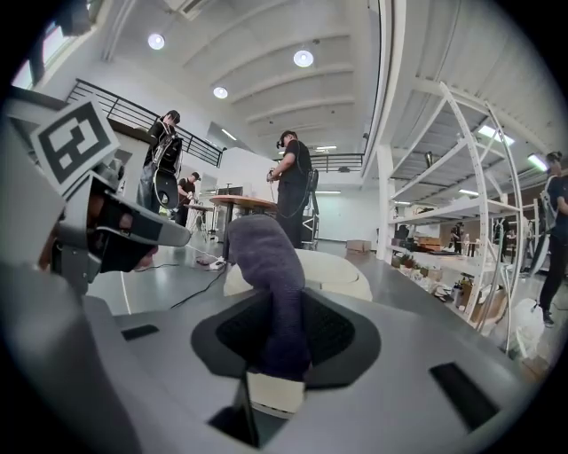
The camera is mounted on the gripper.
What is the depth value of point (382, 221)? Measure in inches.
87.0 in
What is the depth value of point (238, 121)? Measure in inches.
221.5 in
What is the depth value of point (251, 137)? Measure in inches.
261.0 in
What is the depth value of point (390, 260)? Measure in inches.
79.2 in
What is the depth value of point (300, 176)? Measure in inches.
55.6 in
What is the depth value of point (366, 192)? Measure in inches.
203.7 in
